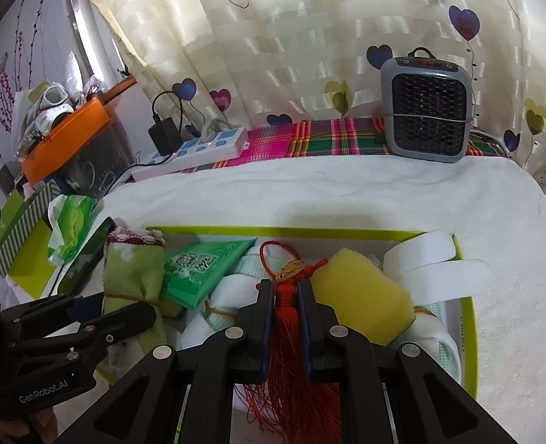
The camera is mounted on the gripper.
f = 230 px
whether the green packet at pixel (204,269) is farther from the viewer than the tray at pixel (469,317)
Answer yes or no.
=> yes
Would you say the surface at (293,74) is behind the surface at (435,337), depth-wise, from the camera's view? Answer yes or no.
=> yes
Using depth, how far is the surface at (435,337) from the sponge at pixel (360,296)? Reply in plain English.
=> Roughly 4.5 centimeters.
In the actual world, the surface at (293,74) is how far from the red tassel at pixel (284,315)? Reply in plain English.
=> I get 37.7 centimeters.
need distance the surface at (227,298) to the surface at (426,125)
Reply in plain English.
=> Looks like 27.7 centimeters.
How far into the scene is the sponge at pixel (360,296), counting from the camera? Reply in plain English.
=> Depth: 10.3 centimeters.
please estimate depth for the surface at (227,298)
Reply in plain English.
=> Somewhere near 13.6 centimeters.
